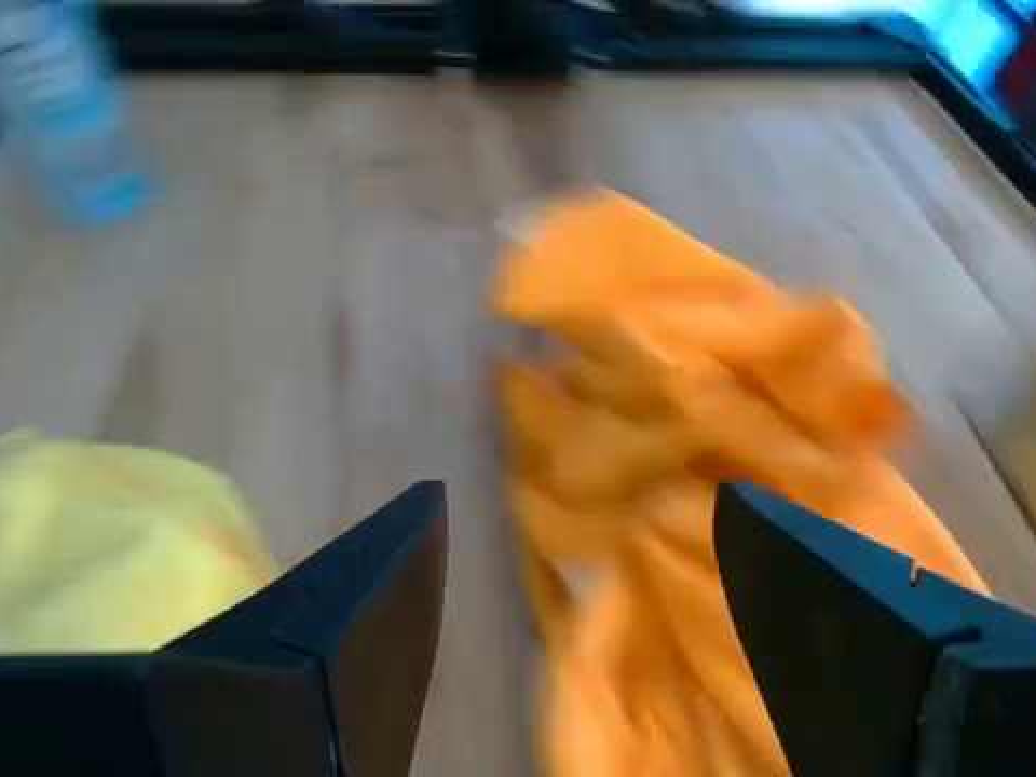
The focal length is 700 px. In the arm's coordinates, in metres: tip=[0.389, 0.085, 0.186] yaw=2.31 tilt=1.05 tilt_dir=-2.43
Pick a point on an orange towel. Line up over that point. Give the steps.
Orange towel: at (711, 385)
Going straight down, the gripper lands at: (515, 772)
Offset right in the picture ≈ 0.068 m
Offset up in the picture ≈ 0.116 m
Picture right, in the arm's axes = (cos(yaw), sin(yaw)) = (cos(2.31), sin(2.31)) = (-0.674, 0.739)
Picture up, in the arm's axes = (-sin(yaw), cos(yaw)) = (-0.739, -0.674)
Move = offset right × picture right + offset up × picture up = 0.068 × (-0.674, 0.739) + 0.116 × (-0.739, -0.674) = (-0.132, -0.028) m
New position = tip + move = (0.389, 0.085) + (-0.132, -0.028) = (0.257, 0.057) m
Distance to move = √((-0.132)² + (-0.028)²) = 0.135 m
Lined up before moving (within 0.02 m)? 0.135 ≥ 0.02, so no
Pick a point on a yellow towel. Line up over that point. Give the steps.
Yellow towel: at (76, 549)
Going straight down, the gripper lands at: (515, 772)
Offset right in the picture ≈ -0.162 m
Offset up in the picture ≈ 0.060 m
Picture right, in the arm's axes = (cos(yaw), sin(yaw)) = (cos(2.31), sin(2.31)) = (-0.674, 0.739)
Picture up, in the arm's axes = (-sin(yaw), cos(yaw)) = (-0.739, -0.674)
Move = offset right × picture right + offset up × picture up = -0.162 × (-0.674, 0.739) + 0.060 × (-0.739, -0.674) = (0.065, -0.160) m
New position = tip + move = (0.389, 0.085) + (0.065, -0.160) = (0.454, -0.075) m
Distance to move = √(0.065² + (-0.160)²) = 0.173 m
Lined up before moving (within 0.02 m)? 0.173 ≥ 0.02, so no
